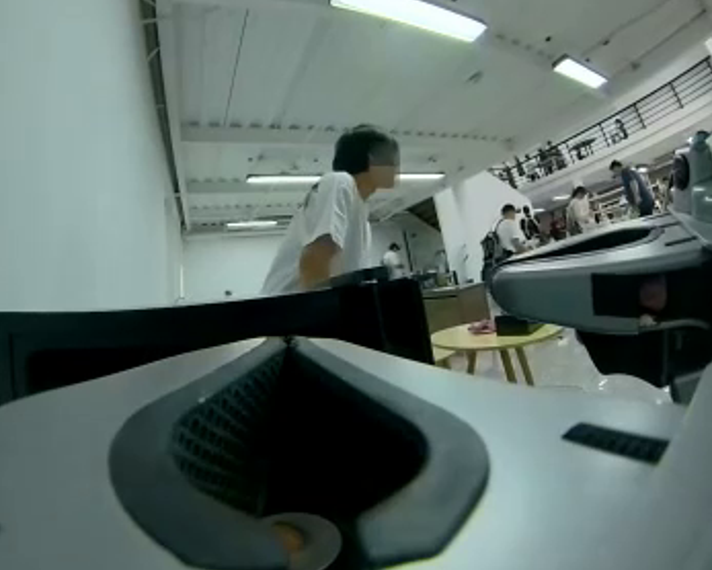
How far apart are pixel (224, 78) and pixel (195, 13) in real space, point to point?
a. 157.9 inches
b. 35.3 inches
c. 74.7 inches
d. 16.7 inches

b

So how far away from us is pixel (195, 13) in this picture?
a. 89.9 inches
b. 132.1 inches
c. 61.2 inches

c

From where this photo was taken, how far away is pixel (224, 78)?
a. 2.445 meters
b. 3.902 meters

a

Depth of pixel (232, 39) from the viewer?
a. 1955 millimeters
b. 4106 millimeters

a

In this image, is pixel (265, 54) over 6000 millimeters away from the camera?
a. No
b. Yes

a

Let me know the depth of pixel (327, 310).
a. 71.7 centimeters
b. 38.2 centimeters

b

